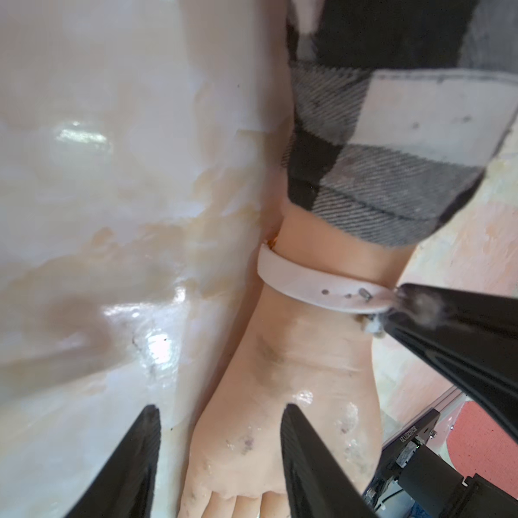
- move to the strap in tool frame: Right 41 mm, up 31 mm, forward 23 mm
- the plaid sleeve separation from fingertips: 102 mm
